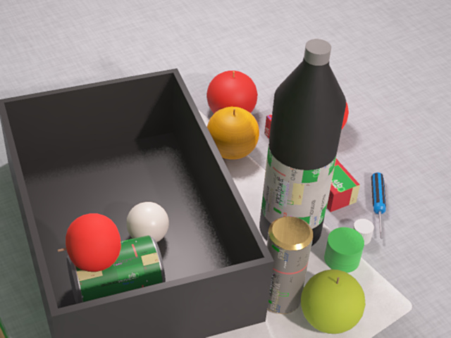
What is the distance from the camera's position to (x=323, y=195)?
3.612 feet

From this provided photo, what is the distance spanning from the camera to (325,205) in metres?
1.125

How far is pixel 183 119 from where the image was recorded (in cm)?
123.2

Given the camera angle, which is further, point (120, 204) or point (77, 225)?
point (120, 204)

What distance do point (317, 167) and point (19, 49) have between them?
647mm

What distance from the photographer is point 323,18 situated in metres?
1.562

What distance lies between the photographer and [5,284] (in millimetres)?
1094

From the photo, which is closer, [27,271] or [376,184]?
[27,271]

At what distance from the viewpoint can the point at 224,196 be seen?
1105mm

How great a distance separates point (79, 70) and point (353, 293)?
0.641 meters

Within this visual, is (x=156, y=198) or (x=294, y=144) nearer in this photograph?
(x=294, y=144)

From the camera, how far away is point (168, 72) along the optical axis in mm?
1233

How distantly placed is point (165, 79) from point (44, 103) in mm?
177

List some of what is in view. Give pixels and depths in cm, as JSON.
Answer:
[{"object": "screwdriver", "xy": [378, 196], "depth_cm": 121.5}, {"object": "ball", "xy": [147, 221], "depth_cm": 111.2}]

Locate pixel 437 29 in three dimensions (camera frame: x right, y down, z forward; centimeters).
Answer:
(38.9, -25.6, 155.6)

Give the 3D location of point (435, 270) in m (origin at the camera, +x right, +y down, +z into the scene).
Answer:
(0.284, 0.138, 1.147)

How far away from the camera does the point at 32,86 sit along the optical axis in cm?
138.2

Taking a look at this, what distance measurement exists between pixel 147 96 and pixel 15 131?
7.69 inches
